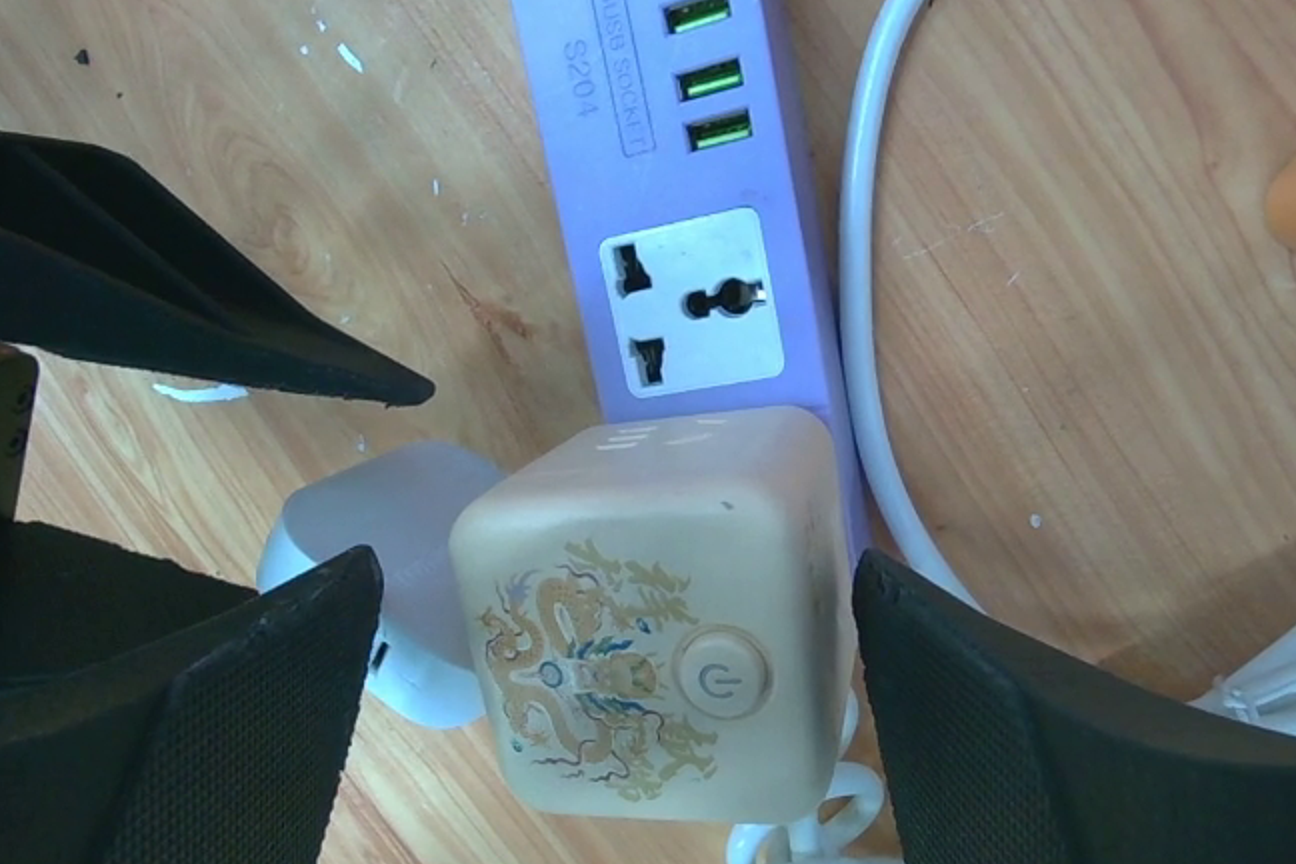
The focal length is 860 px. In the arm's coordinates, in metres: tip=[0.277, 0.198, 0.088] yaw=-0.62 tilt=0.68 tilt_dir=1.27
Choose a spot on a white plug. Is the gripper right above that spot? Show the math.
White plug: at (389, 507)
Going straight down, the gripper lands at: (614, 566)
Offset right in the image ≈ -0.050 m
Offset up in the image ≈ 0.003 m
Image right, in the arm's axes = (cos(yaw), sin(yaw)) = (cos(-0.62), sin(-0.62)) = (0.814, -0.581)
Image up, in the arm's axes = (-sin(yaw), cos(yaw)) = (0.581, 0.814)
Move = offset right × image right + offset up × image up = -0.050 × (0.814, -0.581) + 0.003 × (0.581, 0.814) = (-0.039, 0.031) m
Goal = tip + move = (0.277, 0.198) + (-0.039, 0.031) = (0.238, 0.229) m
Distance to move = √((-0.039)² + 0.031²) = 0.050 m
Lined up (within 0.02 m)? 0.050 ≥ 0.02, so no
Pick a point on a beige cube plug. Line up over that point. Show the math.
Beige cube plug: at (653, 559)
Going straight down, the gripper lands at: (614, 566)
Offset right in the image ≈ 0.012 m
Offset up in the image ≈ 0.009 m
Image right, in the arm's axes = (cos(yaw), sin(yaw)) = (cos(-0.62), sin(-0.62)) = (0.814, -0.581)
Image up, in the arm's axes = (-sin(yaw), cos(yaw)) = (0.581, 0.814)
Move = offset right × image right + offset up × image up = 0.012 × (0.814, -0.581) + 0.009 × (0.581, 0.814) = (0.015, 0.000) m
Goal = tip + move = (0.277, 0.198) + (0.015, 0.000) = (0.292, 0.198) m
Distance to move = √(0.015² + 0.000²) = 0.015 m
Lined up already (within 0.02 m)? 0.015 < 0.02, so yes
